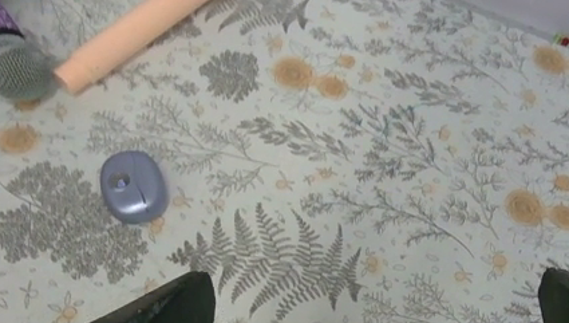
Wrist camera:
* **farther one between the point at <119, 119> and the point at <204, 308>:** The point at <119, 119>.
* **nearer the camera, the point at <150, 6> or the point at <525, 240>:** The point at <525, 240>.
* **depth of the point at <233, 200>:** 51 cm.
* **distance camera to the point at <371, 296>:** 47 cm.
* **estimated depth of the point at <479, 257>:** 49 cm.
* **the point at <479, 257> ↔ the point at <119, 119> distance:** 34 cm.
